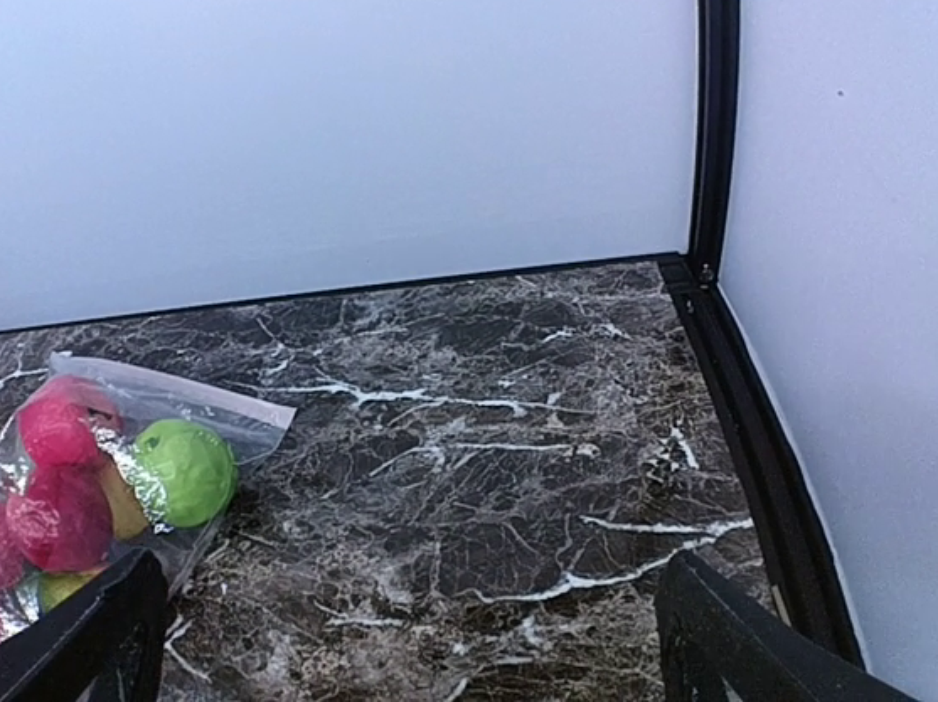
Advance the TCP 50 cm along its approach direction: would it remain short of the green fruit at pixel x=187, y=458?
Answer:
No
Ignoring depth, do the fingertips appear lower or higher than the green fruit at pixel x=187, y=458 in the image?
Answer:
Lower
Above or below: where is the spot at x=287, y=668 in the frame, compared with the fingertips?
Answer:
Below
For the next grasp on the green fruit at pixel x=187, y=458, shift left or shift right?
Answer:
Left
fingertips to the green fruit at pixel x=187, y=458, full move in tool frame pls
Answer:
Left by 15.2 cm / down by 16.5 cm / forward by 21.6 cm
